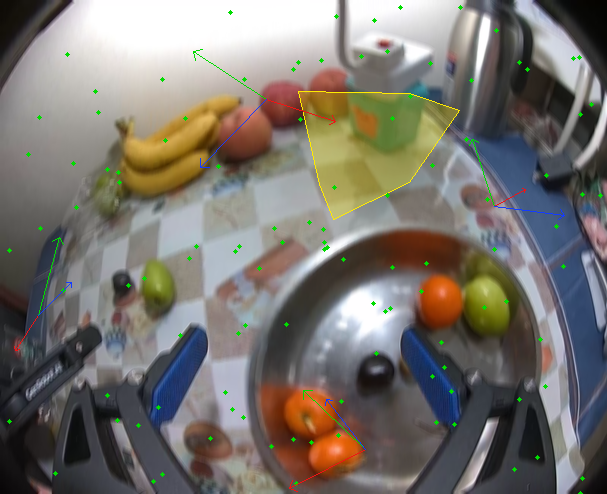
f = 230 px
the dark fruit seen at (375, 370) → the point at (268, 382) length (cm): 7.5
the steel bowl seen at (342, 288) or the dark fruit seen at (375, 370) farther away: steel bowl
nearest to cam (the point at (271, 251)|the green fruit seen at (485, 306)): green fruit seen at (485, 306)
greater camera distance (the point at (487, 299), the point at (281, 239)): point at (281, 239)
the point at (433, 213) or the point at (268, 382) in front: point at (268, 382)
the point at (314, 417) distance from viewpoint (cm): 12.7
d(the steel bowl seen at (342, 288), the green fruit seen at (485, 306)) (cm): 11.8
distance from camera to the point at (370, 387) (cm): 14.4
